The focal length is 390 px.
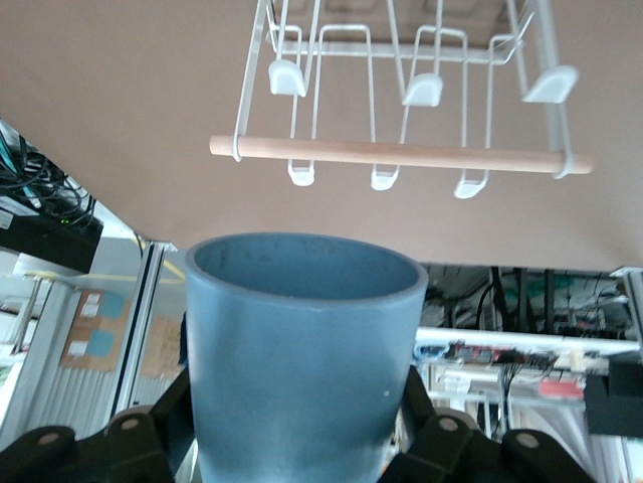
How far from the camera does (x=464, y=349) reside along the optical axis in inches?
84.78

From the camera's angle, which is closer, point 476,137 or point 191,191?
point 476,137

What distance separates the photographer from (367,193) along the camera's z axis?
2.150 feet

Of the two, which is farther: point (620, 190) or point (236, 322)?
point (620, 190)

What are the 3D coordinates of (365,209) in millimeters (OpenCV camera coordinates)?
(74, -65, 711)

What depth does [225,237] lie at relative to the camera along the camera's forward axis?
0.141 meters

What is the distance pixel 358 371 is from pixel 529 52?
0.400 metres

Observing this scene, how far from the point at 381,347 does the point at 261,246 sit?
6.9 centimetres

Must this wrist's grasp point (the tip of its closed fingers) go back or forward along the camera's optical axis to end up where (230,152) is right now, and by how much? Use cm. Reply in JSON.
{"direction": "forward", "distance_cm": 9.5}

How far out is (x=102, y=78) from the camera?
1.470 ft

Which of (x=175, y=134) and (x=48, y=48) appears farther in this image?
(x=175, y=134)

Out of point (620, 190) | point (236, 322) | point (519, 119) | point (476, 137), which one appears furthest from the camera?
point (620, 190)

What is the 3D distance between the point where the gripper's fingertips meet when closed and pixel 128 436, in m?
0.075

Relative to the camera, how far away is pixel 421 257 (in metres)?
0.914

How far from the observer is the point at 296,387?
9.6cm

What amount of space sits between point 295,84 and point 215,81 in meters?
0.257

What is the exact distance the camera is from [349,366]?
0.097 metres

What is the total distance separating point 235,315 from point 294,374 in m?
0.021

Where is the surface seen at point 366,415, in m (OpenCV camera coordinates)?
(0.011, 0.046, 0.106)

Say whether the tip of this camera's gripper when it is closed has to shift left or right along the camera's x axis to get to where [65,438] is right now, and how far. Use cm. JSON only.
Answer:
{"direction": "left", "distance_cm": 5.8}

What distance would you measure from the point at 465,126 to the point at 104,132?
0.483m

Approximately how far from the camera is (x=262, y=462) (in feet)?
0.340

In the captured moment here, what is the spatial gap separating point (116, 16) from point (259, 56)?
5.46 inches

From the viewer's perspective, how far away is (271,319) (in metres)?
0.091

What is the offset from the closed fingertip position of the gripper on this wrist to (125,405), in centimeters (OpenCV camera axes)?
(-41.9, 28.0, 66.7)

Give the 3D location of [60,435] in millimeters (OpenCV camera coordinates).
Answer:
(-70, 50, 102)

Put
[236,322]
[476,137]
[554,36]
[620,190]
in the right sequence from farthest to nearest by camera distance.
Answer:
[620,190] > [476,137] > [554,36] > [236,322]
